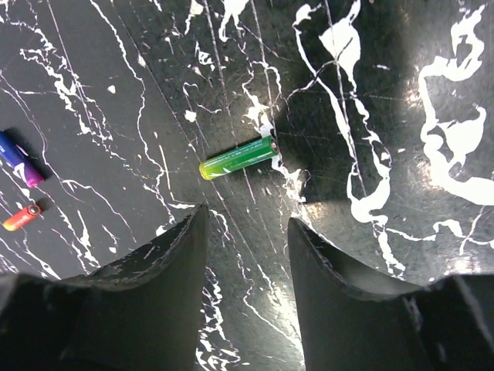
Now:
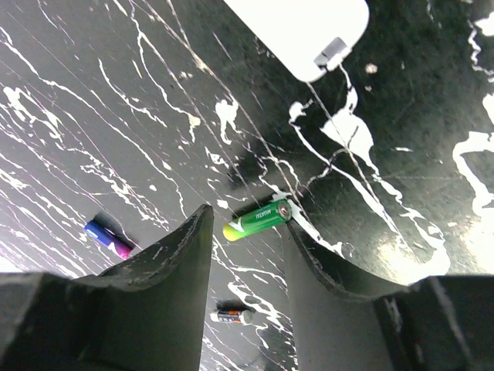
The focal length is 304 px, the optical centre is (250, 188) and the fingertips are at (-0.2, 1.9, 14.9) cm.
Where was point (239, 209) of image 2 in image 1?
[206, 123]
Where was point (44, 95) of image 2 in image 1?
out of view
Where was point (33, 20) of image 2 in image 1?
out of view
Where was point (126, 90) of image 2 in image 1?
out of view
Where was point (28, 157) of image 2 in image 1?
out of view
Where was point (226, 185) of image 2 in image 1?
[203, 91]
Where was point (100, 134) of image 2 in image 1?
[70, 7]
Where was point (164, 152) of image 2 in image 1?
[145, 43]
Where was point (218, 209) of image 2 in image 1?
[183, 122]
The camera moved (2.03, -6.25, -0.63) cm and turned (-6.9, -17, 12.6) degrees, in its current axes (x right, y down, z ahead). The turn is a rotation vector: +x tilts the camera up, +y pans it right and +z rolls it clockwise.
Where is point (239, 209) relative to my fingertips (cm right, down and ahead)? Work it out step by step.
Match in image 1: (206, 123)
Lens distortion: small
Without the rotation = (206, 123) rotated by (6.9, 17, -12.6) degrees = (279, 86)
Parallax in y = 86 - 209 = -123 px
Pixels from centre = 86 - 188 = -102 px
Depth = (focal length * move down - pixels from centre * move ahead) / parallax = (304 * (-6.25) - (-102) * (-0.63)) / (-123) = (-1900 - 64.26) / (-123) = -1964.26 / (-123) = 16.0 cm
Right of the camera = (x - centre x) * depth / focal length = (239 - 250) * 16.0 / 304 = -0.6 cm
Down from the camera = (y - centre y) * depth / focal length = (209 - 188) * 16.0 / 304 = 1.1 cm
From the fingertips = (right, down, depth) - fingertips = (-0.6, 1.1, 16.0) - (-0.2, 1.9, 14.9) = (-0.4, -0.8, 1.1) cm
Is that point where the fingertips would close? maybe
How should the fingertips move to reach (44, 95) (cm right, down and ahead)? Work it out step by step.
Match in image 1: out of view, so can't triangulate
Estimated depth: about 16.9 cm
Right of the camera: about -11.6 cm
Down from the camera: about -5.3 cm
From the fingertips = (right, down, depth) - fingertips = (-11.6, -5.3, 16.9) - (-0.2, 1.9, 14.9) = (-11.4, -7.2, 2.0) cm
Is that point where the fingertips would close? no
